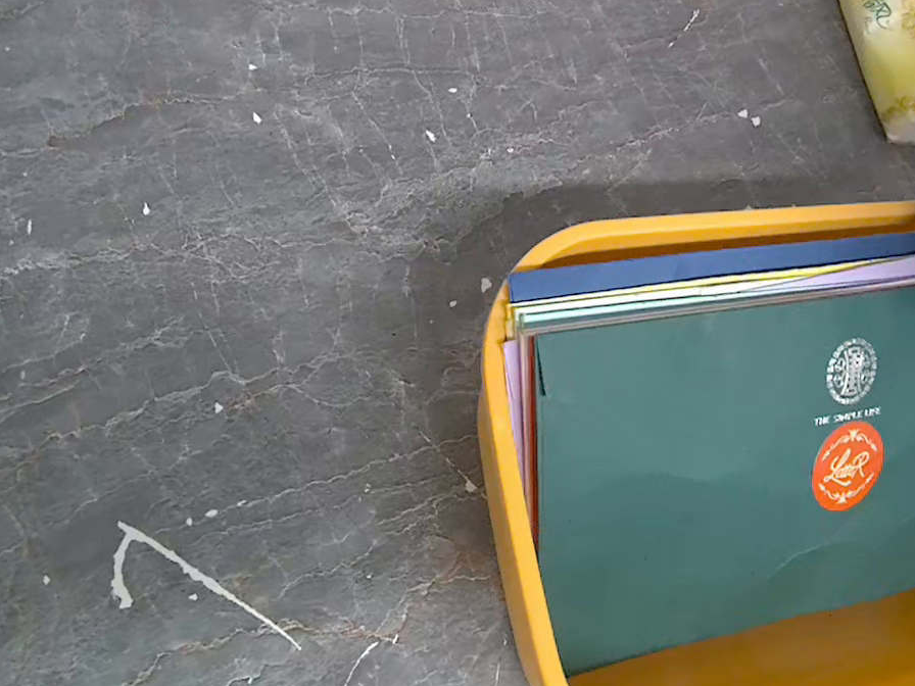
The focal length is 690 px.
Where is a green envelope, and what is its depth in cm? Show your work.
Location: (708, 531)
Opposite edges: (791, 302), (830, 609)
Apparent size = √((830 - 791)² + (609 - 302)²) = 309 px
Actual size ≈ 10.5 cm
Depth = focal length × actual size / apparent size = 690 × 10.5 / 309 = 23.4 cm
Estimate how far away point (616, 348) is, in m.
0.196
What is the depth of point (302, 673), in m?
0.219
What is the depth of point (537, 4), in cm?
33.8
